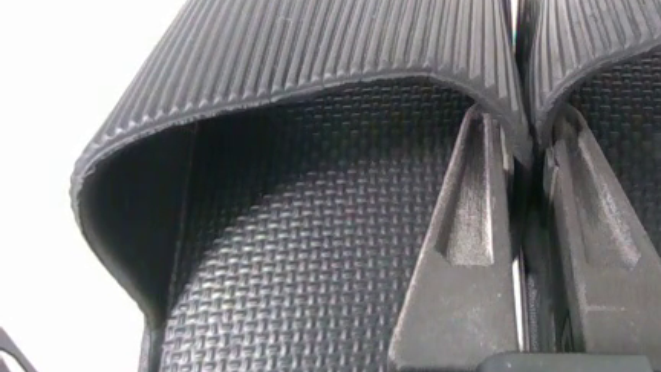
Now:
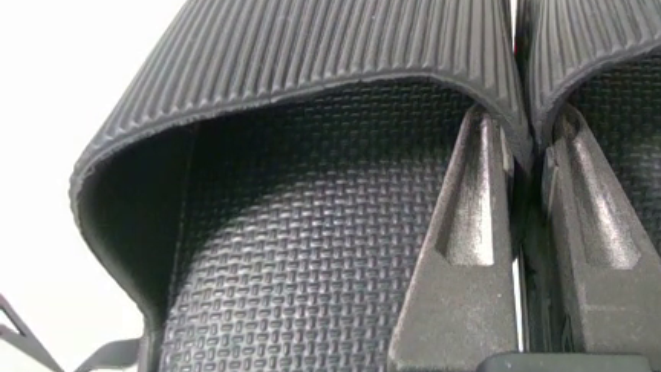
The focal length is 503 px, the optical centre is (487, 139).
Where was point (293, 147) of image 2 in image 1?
moved
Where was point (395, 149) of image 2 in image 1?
moved
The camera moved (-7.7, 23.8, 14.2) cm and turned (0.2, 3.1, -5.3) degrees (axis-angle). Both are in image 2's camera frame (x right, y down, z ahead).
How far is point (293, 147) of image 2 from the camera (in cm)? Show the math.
Same point in image 1: it moved, so can't triangulate
Estimated depth ~ 13.0 cm
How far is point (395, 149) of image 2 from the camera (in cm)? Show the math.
Same point in image 1: it moved, so can't triangulate
Estimated depth ~ 12.9 cm
